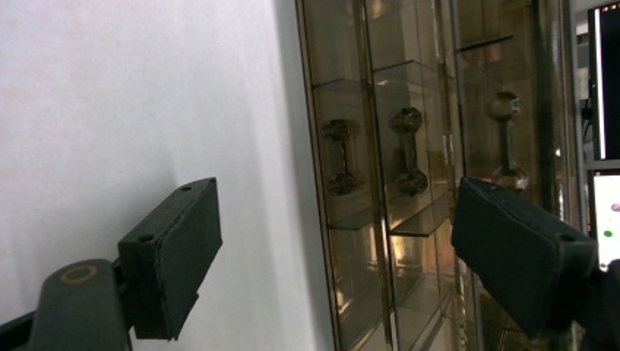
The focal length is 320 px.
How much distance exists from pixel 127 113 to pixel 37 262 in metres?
0.046

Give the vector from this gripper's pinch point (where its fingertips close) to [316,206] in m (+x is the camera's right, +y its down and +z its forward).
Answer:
(-0.005, 0.010, 0.053)

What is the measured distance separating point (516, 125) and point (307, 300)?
0.385ft

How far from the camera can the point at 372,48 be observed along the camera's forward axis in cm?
13.7

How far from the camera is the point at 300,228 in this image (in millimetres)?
155

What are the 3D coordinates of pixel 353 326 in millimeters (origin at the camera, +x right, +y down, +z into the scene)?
(23, 78, 163)

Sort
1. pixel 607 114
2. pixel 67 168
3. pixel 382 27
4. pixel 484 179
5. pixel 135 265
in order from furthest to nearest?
pixel 607 114 > pixel 382 27 > pixel 484 179 > pixel 67 168 > pixel 135 265

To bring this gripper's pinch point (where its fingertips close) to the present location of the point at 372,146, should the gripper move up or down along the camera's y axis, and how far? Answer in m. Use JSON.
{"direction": "up", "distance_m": 0.019}

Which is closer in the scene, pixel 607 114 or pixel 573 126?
pixel 573 126

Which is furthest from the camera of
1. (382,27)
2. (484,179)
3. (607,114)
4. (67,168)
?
(607,114)

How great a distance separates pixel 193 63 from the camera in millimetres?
113

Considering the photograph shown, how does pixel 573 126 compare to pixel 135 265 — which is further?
pixel 573 126

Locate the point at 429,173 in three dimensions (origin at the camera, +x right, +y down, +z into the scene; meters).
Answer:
(0.048, -0.001, 0.128)

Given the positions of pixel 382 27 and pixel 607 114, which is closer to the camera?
pixel 382 27

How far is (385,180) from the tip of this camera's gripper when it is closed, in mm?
37

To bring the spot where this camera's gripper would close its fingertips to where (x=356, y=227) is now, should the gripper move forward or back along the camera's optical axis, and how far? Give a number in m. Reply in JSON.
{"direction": "forward", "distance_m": 0.041}

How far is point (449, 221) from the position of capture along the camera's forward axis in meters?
0.120

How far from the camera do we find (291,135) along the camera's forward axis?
0.502 ft

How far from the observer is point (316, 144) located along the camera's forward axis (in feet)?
0.527

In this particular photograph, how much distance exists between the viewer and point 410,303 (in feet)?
0.468

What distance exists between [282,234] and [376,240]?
0.043 metres

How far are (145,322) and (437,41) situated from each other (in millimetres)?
128

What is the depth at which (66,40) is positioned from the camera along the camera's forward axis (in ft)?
0.276

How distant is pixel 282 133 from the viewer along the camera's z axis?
148 millimetres

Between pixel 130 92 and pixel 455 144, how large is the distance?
0.113 metres

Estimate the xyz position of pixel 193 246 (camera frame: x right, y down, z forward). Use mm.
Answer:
(-27, 17, 74)

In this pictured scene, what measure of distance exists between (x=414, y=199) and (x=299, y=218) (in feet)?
0.179
